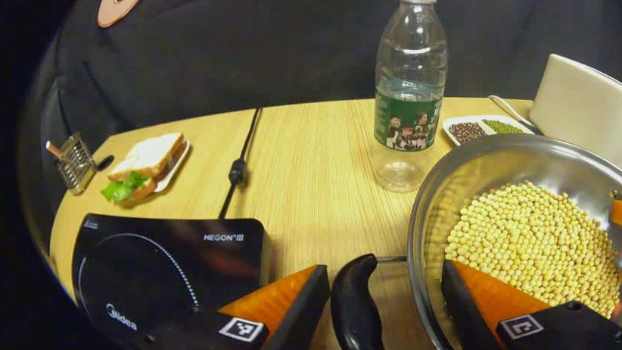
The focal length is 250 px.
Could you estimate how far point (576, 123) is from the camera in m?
0.180

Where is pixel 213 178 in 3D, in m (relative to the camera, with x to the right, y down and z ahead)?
(-0.136, 0.007, 0.317)

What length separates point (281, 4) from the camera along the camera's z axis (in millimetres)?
351

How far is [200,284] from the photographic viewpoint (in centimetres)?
14.5

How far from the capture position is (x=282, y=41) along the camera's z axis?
0.411 meters

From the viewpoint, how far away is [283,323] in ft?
0.291

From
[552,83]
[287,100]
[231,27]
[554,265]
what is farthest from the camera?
[287,100]

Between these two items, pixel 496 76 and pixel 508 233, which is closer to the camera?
pixel 508 233

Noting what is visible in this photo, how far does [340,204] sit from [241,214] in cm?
11.1

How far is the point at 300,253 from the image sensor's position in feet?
0.705

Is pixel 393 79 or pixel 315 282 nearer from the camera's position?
pixel 315 282

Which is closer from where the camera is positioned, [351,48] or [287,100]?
[351,48]

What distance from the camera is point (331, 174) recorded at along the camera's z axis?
0.295 m

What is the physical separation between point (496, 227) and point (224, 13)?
582mm

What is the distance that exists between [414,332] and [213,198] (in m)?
0.264

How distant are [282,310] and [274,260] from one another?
114 millimetres

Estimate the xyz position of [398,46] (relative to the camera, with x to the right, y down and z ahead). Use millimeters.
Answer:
(62, -114, 154)

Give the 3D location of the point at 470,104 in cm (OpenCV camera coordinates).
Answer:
(30.5, -15.7, 37.9)

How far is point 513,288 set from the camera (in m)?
0.078

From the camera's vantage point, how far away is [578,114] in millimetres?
171

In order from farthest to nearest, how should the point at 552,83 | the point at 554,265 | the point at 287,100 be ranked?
the point at 287,100, the point at 552,83, the point at 554,265

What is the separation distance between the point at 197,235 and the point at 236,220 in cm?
3.9

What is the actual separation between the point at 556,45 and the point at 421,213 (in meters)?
0.688
